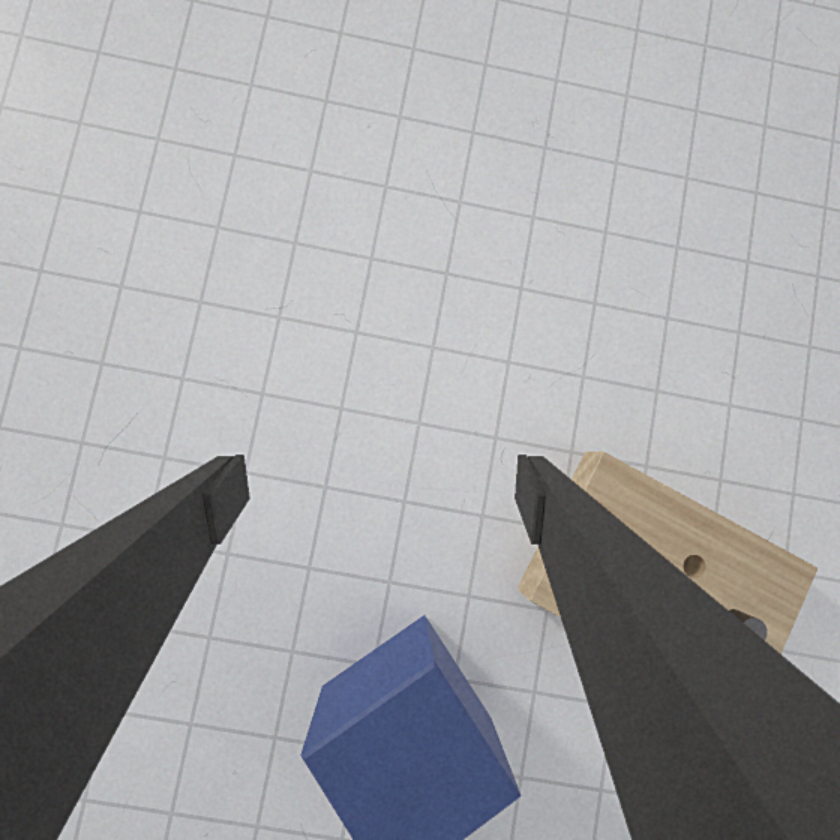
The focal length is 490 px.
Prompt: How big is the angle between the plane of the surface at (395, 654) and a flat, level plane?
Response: 90 deg

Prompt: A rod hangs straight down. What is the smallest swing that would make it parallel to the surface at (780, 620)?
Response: 90 deg

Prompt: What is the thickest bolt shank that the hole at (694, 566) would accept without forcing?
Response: 0.4 in

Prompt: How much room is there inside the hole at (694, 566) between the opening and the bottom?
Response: 0.5 in

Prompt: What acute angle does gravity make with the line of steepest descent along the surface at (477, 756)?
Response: 90 deg

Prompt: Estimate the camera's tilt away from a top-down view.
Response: 6 deg

